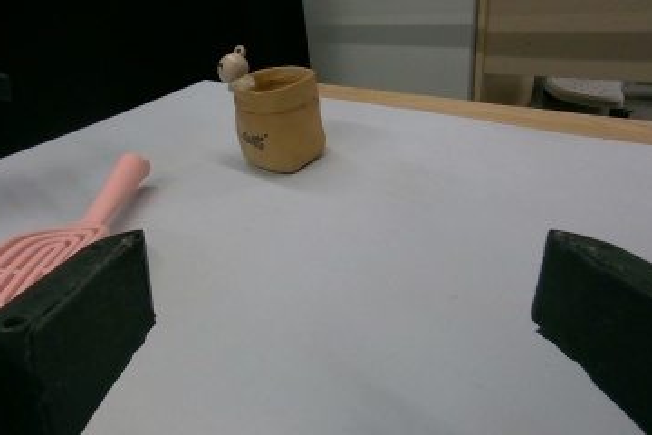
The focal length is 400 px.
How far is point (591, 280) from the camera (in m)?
0.067
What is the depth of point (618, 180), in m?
0.268
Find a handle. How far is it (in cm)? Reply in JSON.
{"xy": [131, 169], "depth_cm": 35.3}
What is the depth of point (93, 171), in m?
0.445
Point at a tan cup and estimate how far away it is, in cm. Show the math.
Position in the image: (281, 131)
Edges: (238, 126), (318, 114)
Size in the image = sqrt((318 - 238)^2 + (126 - 114)^2) = 81 px
Physical size: about 7.2 cm
Distance = focal length * physical size / size in the image = 400 * 7.2 / 81 = 35.6 cm
